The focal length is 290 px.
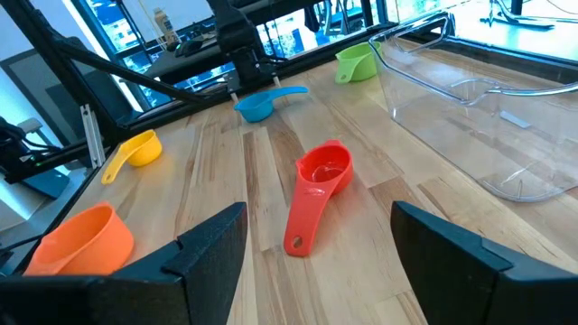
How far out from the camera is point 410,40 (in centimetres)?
65.3

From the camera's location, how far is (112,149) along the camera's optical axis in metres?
0.698

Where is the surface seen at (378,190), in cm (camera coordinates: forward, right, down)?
(30.4, 8.7, 2.8)

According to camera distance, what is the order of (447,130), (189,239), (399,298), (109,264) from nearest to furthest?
(189,239), (399,298), (109,264), (447,130)

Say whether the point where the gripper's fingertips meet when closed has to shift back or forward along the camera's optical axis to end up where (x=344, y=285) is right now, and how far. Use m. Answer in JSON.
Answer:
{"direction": "forward", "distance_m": 0.121}

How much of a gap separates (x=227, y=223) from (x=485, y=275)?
0.065m

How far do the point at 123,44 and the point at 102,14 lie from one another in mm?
305

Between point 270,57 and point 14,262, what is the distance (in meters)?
0.615

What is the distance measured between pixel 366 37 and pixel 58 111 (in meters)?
2.076

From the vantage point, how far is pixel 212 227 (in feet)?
0.270

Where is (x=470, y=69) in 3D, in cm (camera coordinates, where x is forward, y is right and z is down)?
(45.8, 27.6, -14.9)

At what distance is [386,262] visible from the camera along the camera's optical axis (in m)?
0.234

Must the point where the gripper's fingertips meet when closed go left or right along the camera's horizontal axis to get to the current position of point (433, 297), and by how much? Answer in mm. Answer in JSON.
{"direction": "right", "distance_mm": 28}

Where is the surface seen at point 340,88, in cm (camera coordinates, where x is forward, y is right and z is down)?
(55.4, 8.7, -14.3)

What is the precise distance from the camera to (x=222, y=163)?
457mm

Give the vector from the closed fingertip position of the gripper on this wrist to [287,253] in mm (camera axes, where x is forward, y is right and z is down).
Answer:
(162, -17, 65)

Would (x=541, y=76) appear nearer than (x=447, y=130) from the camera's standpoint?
No

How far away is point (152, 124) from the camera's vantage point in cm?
71.3

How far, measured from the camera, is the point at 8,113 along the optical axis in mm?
1862

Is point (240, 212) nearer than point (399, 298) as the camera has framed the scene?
Yes

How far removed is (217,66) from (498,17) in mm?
835

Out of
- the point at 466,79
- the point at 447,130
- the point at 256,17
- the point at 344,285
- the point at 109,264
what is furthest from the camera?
the point at 256,17

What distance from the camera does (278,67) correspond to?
0.727 meters

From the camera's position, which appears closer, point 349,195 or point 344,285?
point 344,285

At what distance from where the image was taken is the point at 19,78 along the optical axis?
178.1 centimetres

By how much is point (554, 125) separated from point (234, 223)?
1.045ft

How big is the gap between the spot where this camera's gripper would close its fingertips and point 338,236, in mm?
172
